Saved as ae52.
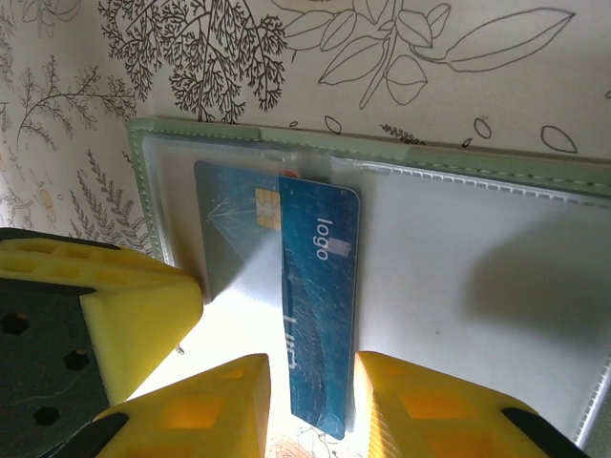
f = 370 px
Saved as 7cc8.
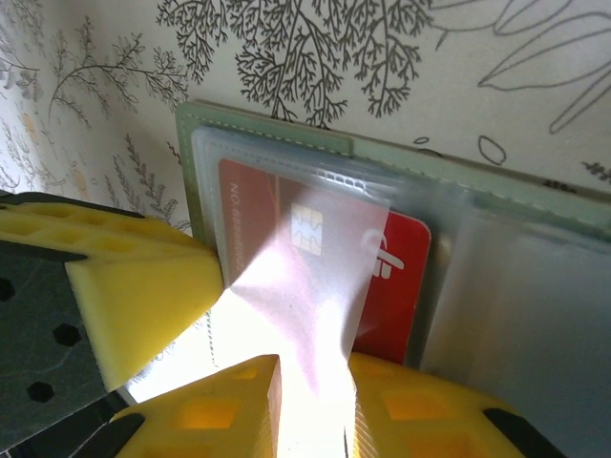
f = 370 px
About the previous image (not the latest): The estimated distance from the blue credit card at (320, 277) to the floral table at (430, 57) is 6 cm.
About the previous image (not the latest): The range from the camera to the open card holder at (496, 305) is 8 cm.
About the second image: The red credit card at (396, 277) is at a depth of 7 cm.
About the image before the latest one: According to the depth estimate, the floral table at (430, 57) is 7 cm from the camera.
